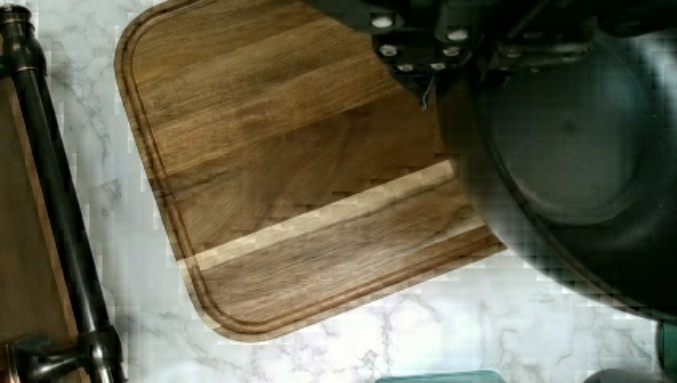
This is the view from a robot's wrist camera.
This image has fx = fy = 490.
far object the point at 99,355 vs the point at 285,107: The point at 285,107.
